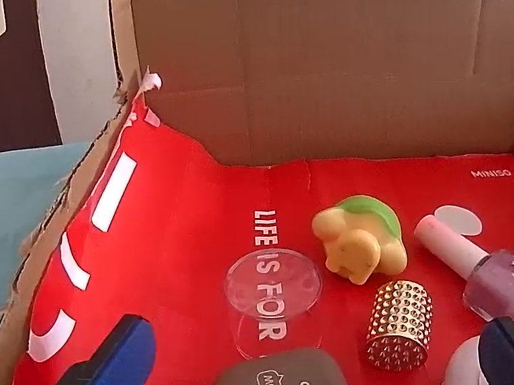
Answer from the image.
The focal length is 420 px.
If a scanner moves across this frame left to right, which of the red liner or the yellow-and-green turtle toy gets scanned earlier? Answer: The red liner.
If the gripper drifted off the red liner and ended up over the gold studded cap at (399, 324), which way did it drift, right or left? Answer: Right.
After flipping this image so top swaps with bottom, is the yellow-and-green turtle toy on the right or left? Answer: Right.
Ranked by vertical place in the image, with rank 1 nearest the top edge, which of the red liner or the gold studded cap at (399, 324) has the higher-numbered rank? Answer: The gold studded cap.
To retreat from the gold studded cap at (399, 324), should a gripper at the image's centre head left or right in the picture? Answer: Left.
